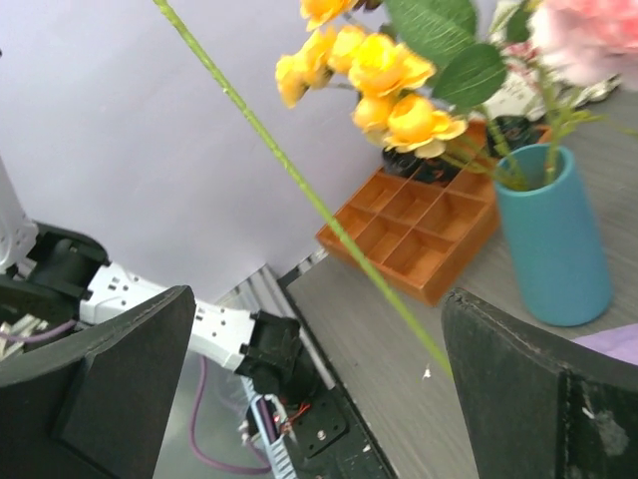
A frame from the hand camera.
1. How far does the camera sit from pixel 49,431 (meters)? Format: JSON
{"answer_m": 0.073}
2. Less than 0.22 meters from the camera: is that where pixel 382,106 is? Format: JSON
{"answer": false}
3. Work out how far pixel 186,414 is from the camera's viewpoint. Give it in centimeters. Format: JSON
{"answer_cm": 70.9}
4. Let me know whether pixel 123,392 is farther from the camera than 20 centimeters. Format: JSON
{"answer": false}
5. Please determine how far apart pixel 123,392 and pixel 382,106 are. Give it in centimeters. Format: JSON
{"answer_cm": 30.8}
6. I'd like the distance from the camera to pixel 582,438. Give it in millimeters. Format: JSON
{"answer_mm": 69}
